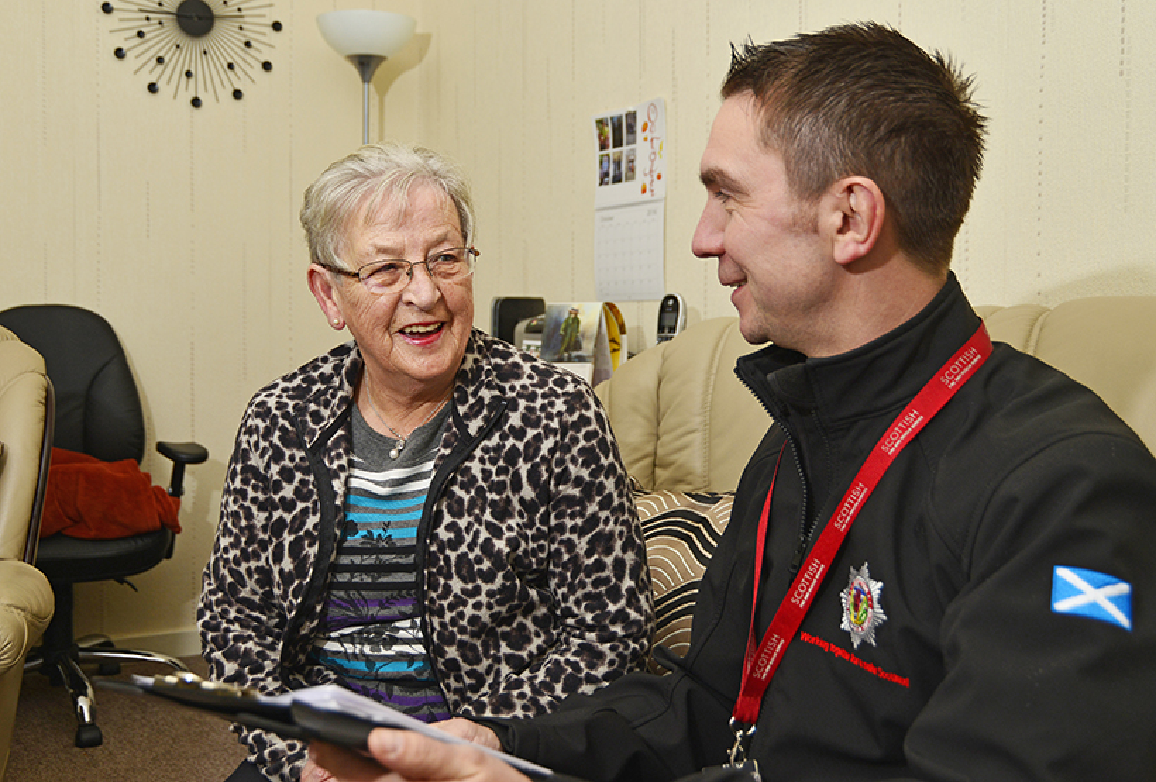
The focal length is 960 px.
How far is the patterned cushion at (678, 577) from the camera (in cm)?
164.2
